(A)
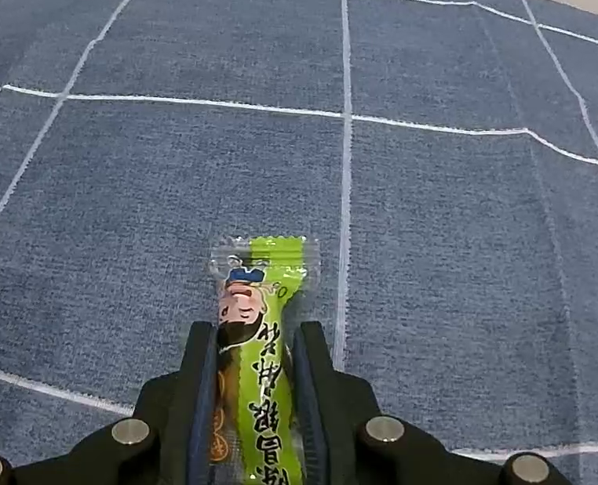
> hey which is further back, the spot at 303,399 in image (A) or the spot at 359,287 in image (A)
spot at 359,287 in image (A)
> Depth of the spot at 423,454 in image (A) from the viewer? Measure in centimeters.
7.4
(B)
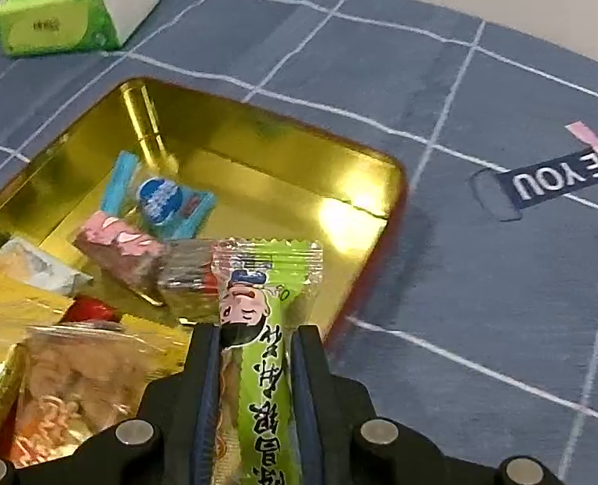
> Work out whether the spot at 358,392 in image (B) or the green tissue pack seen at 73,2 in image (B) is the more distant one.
green tissue pack seen at 73,2 in image (B)
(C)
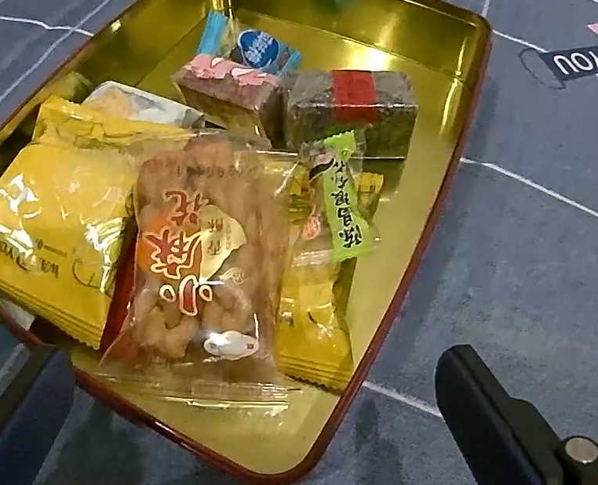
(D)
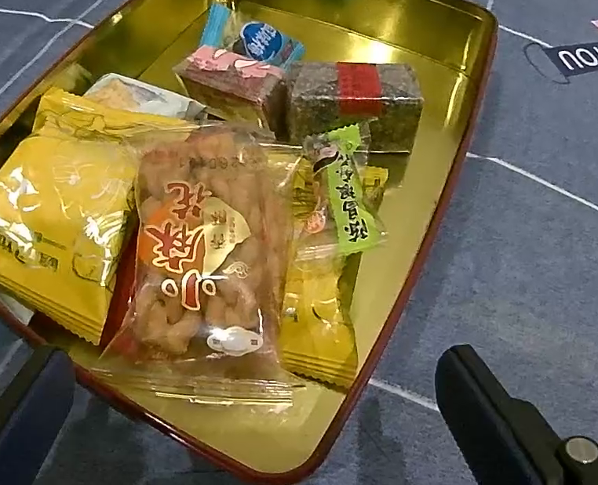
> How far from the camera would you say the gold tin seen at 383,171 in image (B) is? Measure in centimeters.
21.8
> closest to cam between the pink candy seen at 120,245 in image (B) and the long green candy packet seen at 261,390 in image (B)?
long green candy packet
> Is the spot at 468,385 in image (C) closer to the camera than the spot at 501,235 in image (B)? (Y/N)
Y
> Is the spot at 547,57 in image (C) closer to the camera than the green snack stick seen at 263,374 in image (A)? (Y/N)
N
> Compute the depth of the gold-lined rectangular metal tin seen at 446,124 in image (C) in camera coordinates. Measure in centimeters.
24.3
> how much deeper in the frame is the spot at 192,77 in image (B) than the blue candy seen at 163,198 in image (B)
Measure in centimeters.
9.5
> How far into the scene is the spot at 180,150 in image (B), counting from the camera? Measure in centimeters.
28.6
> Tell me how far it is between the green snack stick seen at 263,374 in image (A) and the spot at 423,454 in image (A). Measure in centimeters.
4.6
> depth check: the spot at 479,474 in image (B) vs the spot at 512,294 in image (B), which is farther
spot at 512,294 in image (B)
